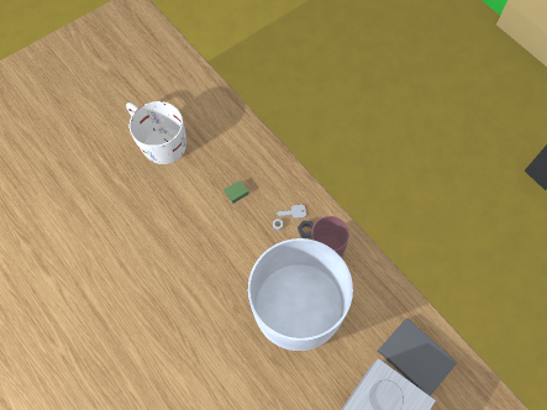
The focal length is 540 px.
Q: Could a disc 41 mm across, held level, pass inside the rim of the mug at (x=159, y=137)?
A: Yes
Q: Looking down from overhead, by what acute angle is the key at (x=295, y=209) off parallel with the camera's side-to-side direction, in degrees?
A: Approximately 7 degrees
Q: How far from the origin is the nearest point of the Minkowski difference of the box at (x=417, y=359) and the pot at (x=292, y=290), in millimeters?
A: Approximately 66 mm
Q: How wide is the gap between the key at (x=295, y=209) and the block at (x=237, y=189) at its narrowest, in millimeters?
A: Approximately 58 mm
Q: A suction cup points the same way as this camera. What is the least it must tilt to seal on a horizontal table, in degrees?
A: Approximately 25 degrees
